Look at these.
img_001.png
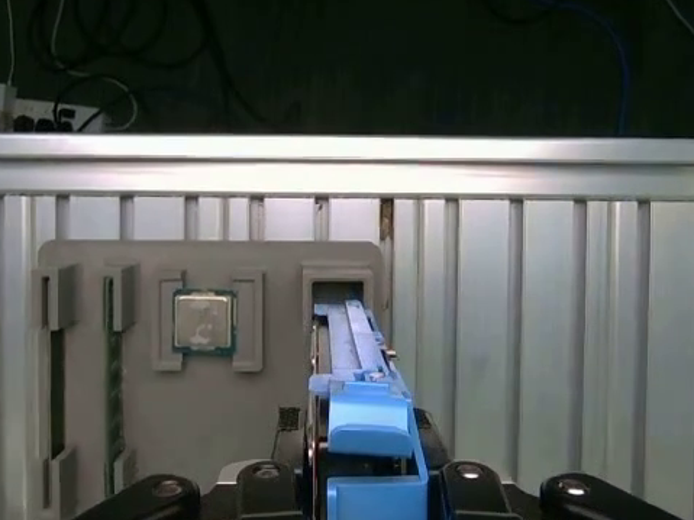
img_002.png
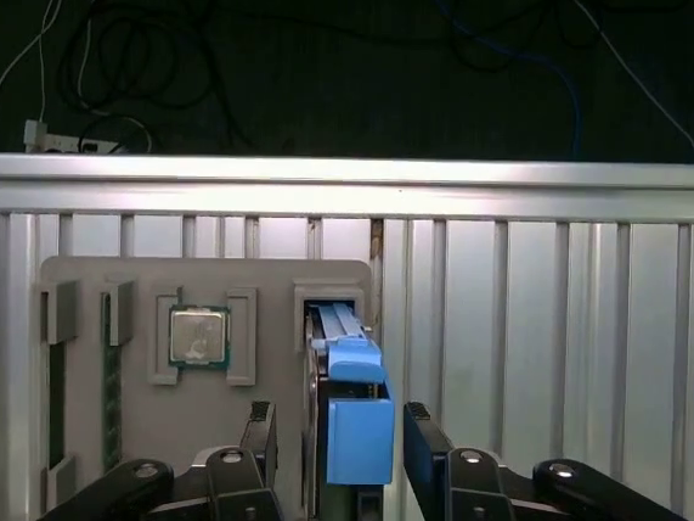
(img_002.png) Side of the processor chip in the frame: left.
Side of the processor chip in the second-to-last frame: left.
